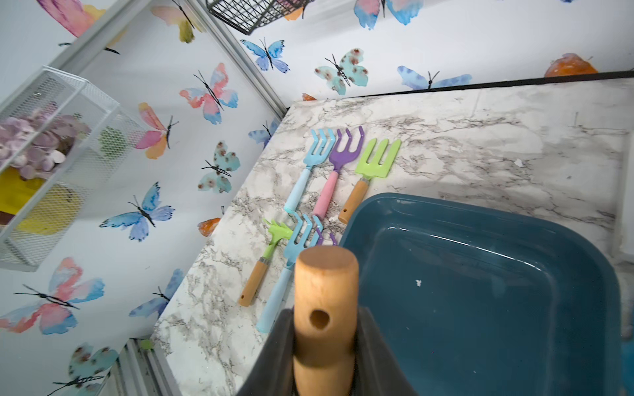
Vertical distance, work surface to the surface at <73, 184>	0.287 m
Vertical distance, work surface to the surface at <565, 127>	0.000 m
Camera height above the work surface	0.344 m
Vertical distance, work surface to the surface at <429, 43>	0.081 m
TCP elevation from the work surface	0.250 m
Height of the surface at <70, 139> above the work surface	0.320 m
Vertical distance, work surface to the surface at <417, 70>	0.033 m
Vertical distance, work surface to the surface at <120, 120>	0.293 m
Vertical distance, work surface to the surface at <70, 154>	0.310 m
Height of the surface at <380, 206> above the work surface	0.057 m
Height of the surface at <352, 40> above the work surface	0.120 m
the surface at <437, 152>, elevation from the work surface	0.000 m
